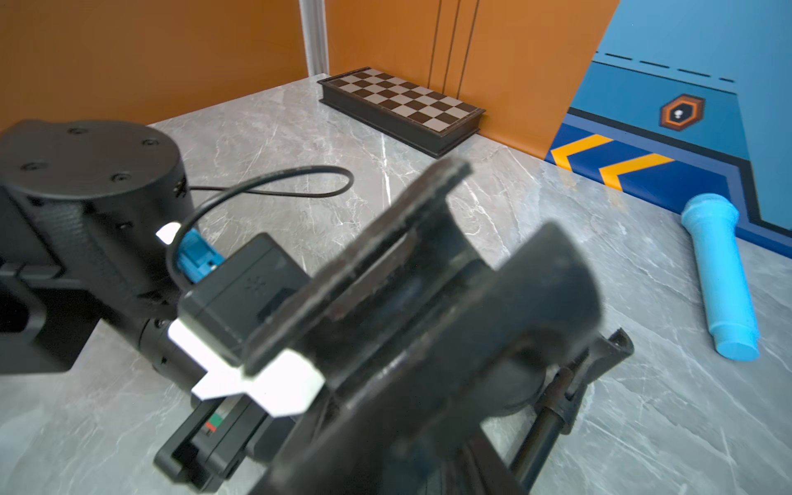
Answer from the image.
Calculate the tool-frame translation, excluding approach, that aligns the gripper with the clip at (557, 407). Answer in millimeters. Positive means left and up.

[-123, -104]

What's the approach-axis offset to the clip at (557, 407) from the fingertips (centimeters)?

6.9

